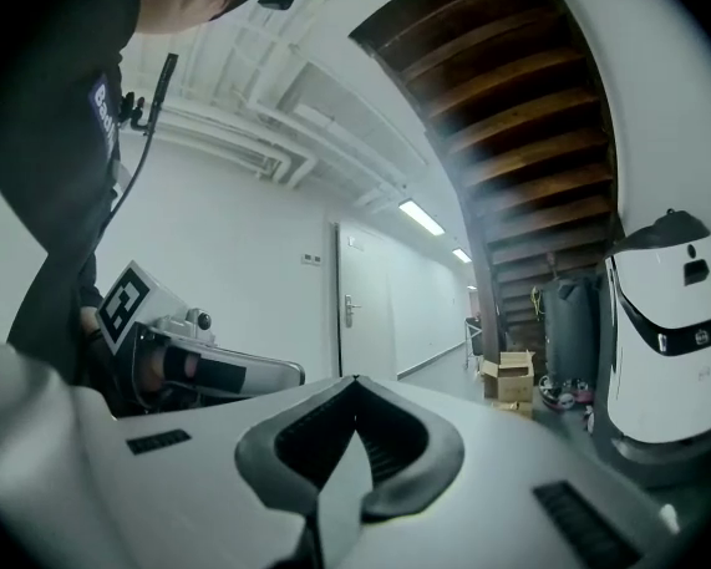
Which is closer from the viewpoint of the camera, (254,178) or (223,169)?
(223,169)

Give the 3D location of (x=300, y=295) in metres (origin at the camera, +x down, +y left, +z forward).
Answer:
(0.104, 0.508, 1.705)

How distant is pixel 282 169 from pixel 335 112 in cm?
70.7

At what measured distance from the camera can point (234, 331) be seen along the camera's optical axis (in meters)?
1.251

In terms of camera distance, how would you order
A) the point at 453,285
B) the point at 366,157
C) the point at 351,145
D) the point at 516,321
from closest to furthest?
the point at 351,145 → the point at 366,157 → the point at 516,321 → the point at 453,285

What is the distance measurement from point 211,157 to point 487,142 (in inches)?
88.11

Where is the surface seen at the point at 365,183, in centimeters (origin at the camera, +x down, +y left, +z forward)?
(-118.7, -11.5, 205.7)

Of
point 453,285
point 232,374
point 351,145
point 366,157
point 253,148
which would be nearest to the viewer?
point 232,374

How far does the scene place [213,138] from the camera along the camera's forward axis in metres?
1.144

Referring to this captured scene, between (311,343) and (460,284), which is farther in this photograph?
(460,284)

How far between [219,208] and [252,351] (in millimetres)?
1183

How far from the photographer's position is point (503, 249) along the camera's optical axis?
156.9 centimetres

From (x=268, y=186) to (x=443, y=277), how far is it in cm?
434.2

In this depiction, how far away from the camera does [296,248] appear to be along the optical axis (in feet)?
5.771

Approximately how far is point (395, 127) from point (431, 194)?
1.510 meters

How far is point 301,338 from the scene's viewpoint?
1632mm

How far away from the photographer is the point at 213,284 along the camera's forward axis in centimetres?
120.1

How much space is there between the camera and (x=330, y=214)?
84.47 inches

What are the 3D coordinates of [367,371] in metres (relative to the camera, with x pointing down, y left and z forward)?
(1.027, -0.145, 2.096)

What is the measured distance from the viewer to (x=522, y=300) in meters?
1.886

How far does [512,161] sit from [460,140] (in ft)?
1.366

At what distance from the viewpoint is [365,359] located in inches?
82.78

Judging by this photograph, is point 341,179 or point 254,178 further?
point 341,179
